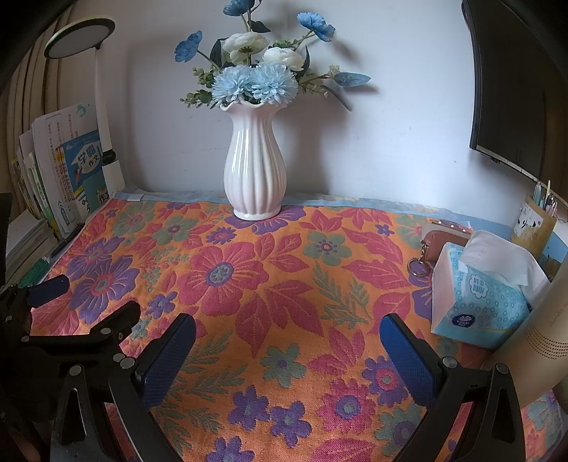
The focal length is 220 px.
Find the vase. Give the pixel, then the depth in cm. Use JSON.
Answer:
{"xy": [254, 167], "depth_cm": 26.0}

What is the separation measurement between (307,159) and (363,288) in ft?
0.868

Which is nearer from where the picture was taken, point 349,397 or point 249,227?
point 349,397

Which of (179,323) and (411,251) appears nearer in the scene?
(179,323)

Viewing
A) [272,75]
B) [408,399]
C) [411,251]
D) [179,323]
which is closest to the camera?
[179,323]

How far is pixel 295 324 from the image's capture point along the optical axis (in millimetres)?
173

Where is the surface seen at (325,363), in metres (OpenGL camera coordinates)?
(0.029, -0.081, -0.144)

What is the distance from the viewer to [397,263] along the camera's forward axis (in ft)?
0.764

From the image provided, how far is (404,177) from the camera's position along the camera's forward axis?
1.179 ft

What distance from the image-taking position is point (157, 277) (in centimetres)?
21.5

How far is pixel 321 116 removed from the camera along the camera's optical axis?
0.320 metres

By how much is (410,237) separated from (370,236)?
6.4 cm

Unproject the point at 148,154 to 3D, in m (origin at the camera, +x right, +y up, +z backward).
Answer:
(-0.308, 0.220, -0.385)

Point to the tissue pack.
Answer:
(476, 299)

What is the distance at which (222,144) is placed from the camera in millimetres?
367

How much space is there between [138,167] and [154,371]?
52.0 centimetres

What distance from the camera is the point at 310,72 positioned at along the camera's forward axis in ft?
0.851

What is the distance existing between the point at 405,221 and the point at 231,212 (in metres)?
0.274

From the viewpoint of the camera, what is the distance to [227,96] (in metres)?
0.201
